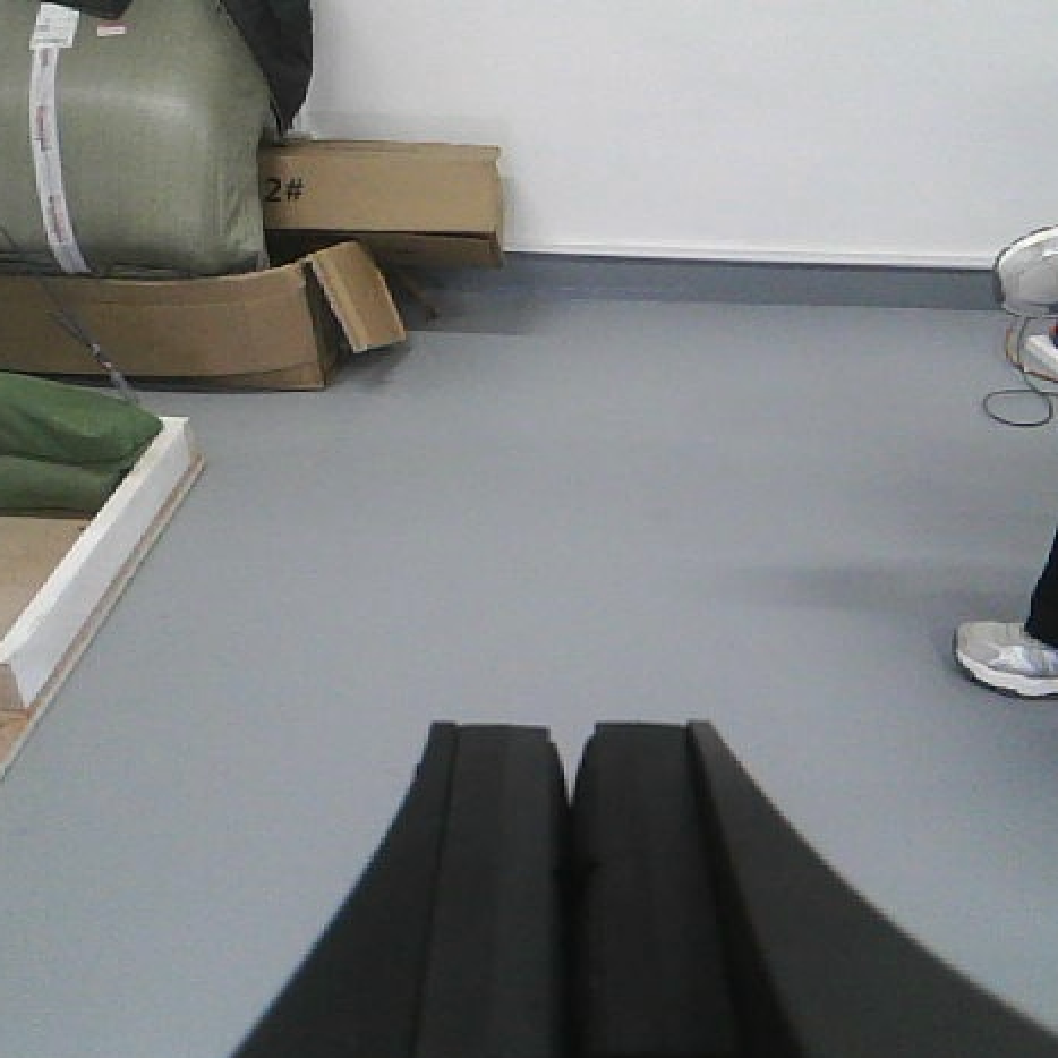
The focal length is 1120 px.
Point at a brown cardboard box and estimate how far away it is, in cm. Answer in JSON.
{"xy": [422, 202], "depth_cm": 231.5}
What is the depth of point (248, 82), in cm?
218.9
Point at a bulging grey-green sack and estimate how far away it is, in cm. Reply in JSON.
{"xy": [155, 96], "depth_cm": 202.6}
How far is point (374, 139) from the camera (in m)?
2.552
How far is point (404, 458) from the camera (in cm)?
203.4
